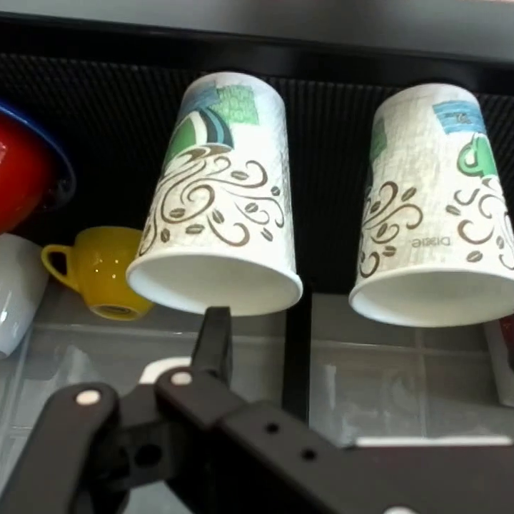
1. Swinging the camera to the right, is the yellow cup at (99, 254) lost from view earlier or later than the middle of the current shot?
earlier
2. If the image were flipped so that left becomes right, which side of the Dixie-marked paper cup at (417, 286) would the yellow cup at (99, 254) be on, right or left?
right
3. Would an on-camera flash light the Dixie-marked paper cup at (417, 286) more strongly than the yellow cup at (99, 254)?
yes
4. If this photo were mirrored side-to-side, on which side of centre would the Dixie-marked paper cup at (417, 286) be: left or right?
left
